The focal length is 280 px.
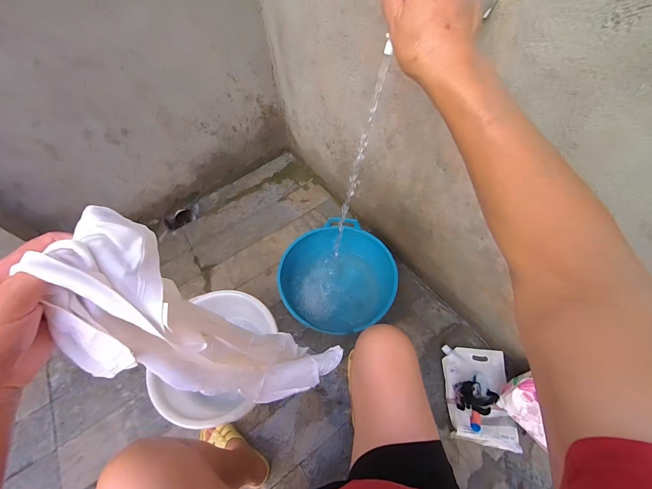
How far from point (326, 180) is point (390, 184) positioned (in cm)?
45.5

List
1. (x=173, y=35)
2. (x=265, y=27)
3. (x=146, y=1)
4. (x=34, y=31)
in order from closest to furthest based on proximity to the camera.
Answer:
(x=34, y=31)
(x=146, y=1)
(x=173, y=35)
(x=265, y=27)

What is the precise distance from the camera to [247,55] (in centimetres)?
108.3

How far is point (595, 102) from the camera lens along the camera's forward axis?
15.67 inches

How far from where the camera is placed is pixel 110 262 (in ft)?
0.75

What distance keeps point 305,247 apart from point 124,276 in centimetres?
79.5

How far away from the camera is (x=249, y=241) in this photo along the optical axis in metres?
1.22

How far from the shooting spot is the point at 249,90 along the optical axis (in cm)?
117.1

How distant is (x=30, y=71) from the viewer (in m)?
0.79

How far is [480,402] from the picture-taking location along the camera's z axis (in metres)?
0.80

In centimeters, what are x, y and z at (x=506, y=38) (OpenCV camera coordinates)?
(28.9, -33.0, 44.2)

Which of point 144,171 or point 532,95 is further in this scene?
point 144,171

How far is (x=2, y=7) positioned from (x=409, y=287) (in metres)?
1.42

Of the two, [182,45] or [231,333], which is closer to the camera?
[231,333]

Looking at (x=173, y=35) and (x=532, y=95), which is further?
(x=173, y=35)

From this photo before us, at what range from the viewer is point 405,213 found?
927 mm

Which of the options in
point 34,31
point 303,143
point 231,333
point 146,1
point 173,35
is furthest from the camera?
point 303,143

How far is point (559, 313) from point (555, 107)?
408 millimetres

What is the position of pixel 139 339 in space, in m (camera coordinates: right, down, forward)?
(-0.170, 0.087, 0.252)

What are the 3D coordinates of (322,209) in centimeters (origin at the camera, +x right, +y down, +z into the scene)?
(-1.7, -16.3, 129.1)

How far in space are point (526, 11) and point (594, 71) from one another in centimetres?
13.2

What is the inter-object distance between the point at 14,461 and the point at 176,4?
1.50m

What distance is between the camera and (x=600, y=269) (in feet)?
0.62
